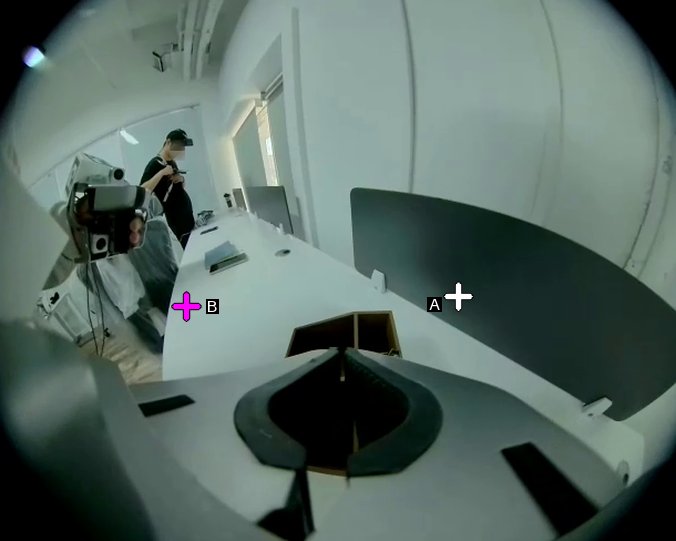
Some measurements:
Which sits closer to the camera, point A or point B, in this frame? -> point A
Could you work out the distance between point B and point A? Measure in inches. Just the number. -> 30.9
